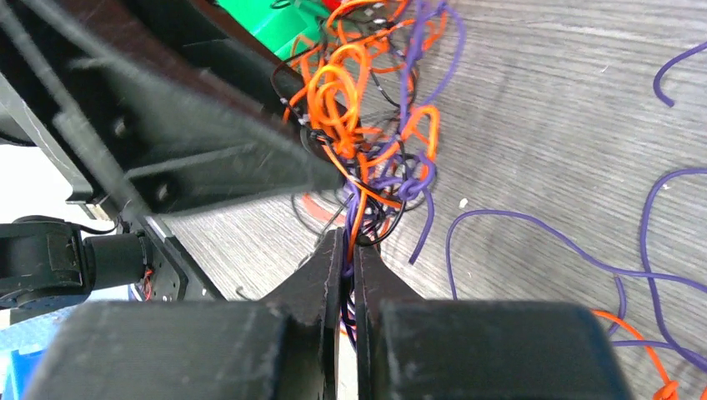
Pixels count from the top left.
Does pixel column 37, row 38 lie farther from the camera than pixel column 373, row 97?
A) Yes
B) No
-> B) No
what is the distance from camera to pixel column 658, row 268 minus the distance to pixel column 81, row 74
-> 2.6 cm
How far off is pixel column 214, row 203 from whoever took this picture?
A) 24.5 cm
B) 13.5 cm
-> B) 13.5 cm
